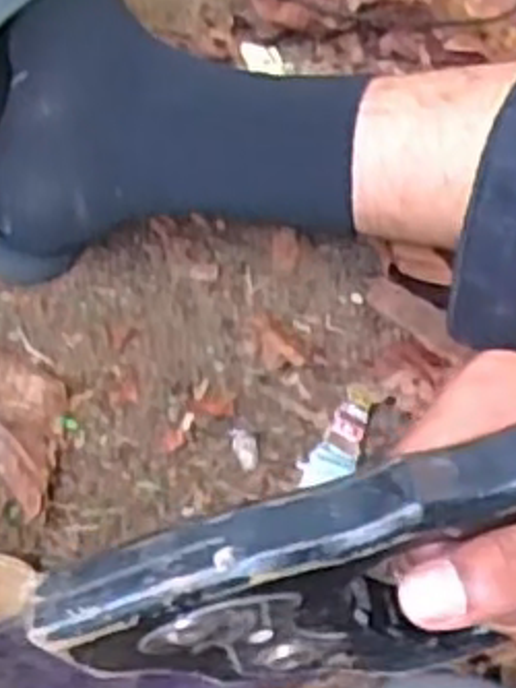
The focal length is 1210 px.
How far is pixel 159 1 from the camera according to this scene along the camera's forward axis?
0.871 meters

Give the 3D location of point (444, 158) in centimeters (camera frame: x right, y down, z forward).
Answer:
(9.1, -9.0, 58.2)

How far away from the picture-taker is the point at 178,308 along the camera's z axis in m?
0.711

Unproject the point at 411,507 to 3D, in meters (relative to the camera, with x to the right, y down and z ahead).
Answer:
(0.041, 0.044, 0.324)

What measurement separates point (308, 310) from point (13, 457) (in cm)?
20.2

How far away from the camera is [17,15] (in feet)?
2.258

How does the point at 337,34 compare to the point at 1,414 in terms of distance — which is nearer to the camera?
the point at 1,414

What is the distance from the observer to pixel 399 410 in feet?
2.161

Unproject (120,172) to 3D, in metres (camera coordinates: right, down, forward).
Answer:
(-0.071, -0.089, 0.628)

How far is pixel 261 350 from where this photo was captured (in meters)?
0.690

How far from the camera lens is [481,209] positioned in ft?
1.871

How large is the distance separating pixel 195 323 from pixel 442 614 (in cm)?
39.7

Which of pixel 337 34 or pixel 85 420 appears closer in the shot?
pixel 85 420

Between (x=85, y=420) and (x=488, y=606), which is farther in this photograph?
(x=85, y=420)

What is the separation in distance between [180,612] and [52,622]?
0.112ft

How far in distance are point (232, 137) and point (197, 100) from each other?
0.105ft

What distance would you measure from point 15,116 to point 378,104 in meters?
0.201

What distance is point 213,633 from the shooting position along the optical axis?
13.49 inches

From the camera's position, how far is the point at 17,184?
2.120ft

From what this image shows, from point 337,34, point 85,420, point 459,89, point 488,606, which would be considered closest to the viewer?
point 488,606

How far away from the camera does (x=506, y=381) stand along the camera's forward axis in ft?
1.150

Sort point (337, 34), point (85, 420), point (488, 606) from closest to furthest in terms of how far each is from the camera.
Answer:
point (488, 606) → point (85, 420) → point (337, 34)

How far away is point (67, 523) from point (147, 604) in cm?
28.9
